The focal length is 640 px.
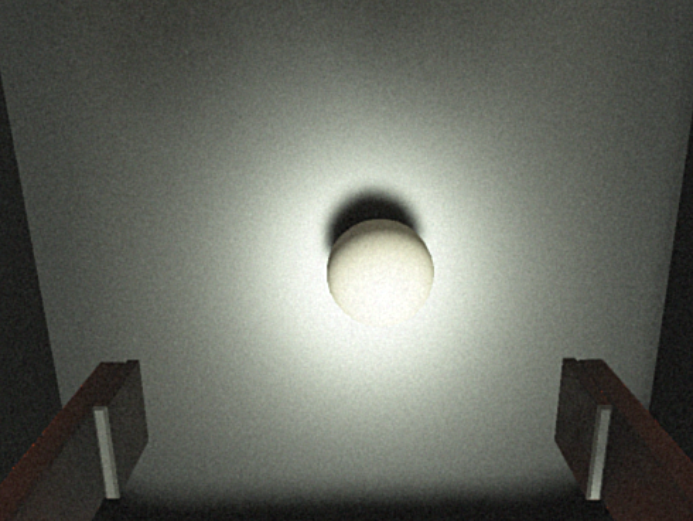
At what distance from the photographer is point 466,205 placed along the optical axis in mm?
254

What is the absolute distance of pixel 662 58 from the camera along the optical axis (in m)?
0.24

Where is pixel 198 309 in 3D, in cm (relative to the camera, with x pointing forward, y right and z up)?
(26.4, -6.1, -2.0)

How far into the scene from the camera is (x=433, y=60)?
23.7 cm

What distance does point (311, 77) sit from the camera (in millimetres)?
237

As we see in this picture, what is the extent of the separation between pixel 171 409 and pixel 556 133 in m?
0.19

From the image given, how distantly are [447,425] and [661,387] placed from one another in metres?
0.09

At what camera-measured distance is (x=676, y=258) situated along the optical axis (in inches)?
10.18

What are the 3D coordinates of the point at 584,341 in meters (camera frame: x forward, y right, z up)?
(0.273, 0.100, -0.034)

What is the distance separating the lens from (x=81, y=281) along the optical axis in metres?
0.26

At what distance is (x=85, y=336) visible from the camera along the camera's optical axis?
0.873ft

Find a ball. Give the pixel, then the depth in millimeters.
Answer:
[379,272], 220 millimeters

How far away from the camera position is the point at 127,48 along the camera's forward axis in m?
0.23

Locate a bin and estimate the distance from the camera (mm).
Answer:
[303,104], 240 mm
